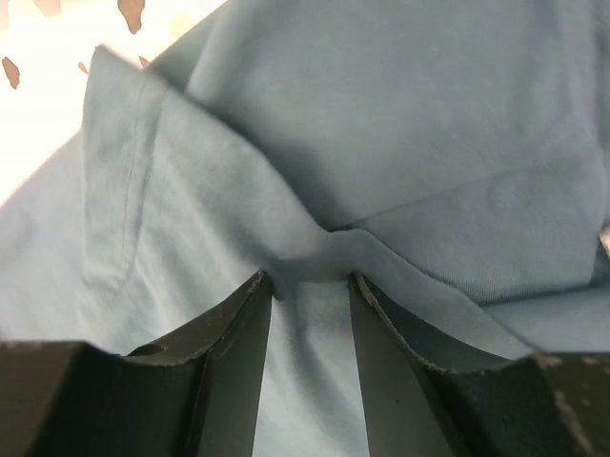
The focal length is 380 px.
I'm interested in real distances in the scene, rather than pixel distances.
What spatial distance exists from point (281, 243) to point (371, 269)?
0.112 feet

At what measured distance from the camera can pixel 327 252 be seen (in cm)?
13.7

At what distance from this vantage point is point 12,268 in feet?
0.687

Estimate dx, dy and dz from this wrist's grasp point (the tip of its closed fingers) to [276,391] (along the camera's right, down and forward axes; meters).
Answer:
(-0.014, 0.052, 0.016)

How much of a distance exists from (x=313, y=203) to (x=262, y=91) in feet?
0.136

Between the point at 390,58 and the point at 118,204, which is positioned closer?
the point at 390,58

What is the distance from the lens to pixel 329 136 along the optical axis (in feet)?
0.409

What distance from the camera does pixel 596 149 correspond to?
10.6 centimetres

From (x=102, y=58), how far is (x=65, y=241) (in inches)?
3.84

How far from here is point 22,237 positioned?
0.198m

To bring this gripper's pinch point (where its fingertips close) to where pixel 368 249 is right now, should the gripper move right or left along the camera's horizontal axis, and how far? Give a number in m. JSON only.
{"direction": "right", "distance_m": 0.021}

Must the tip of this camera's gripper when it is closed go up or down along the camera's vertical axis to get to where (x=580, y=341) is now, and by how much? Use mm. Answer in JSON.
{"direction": "down", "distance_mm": 18}

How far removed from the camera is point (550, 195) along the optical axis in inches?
4.48

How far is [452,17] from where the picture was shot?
0.102 meters

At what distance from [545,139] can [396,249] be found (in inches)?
2.21

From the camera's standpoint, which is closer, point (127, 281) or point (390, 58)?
point (390, 58)

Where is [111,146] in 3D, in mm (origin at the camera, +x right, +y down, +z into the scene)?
(-81, -36, 150)

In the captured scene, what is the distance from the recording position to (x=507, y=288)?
4.98 inches

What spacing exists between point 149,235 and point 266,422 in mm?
104

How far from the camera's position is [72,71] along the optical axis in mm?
146

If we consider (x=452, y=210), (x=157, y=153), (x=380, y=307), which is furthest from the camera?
(x=157, y=153)

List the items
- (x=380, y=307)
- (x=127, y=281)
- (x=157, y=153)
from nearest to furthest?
(x=380, y=307) < (x=157, y=153) < (x=127, y=281)

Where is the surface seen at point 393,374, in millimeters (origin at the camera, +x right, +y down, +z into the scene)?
(15, 27, 71)

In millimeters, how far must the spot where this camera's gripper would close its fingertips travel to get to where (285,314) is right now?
18

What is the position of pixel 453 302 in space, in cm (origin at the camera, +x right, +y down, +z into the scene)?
(5.0, 2.4, 13.2)

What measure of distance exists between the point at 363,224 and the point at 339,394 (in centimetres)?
7.8

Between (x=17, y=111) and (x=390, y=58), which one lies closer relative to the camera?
(x=390, y=58)
